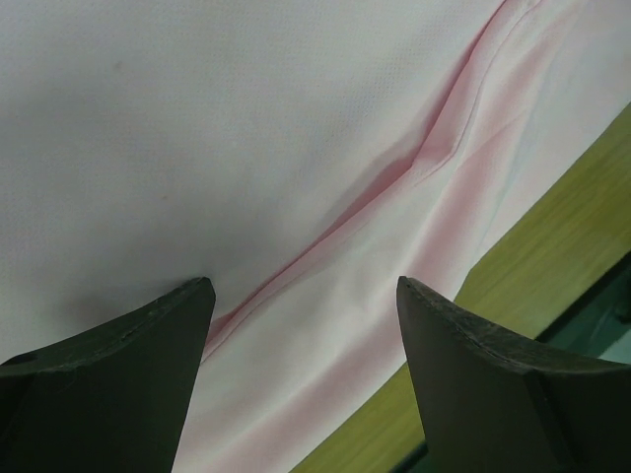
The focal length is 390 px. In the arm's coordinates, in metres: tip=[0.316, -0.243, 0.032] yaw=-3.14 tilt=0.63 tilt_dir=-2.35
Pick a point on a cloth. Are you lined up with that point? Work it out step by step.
Cloth: pixel (299, 153)
Going straight down, the gripper lands at: (283, 262)
Error right in the image ≈ 0.007 m
Error up in the image ≈ 0.046 m
Image right, in the arm's axes = (cos(yaw), sin(yaw)) = (cos(-3.14), sin(-3.14)) = (-1.000, -0.002)
Image up, in the arm's axes = (-sin(yaw), cos(yaw)) = (0.002, -1.000)
Move = error right × image right + error up × image up = 0.007 × (-1.000, -0.002) + 0.046 × (0.002, -1.000) = (-0.007, -0.046) m
New position = tip + move = (0.316, -0.243) + (-0.007, -0.046) = (0.309, -0.289) m
Distance to move = √((-0.007)² + (-0.046)²) = 0.047 m
Lined up (within 0.02 m)? 0.047 ≥ 0.02, so no
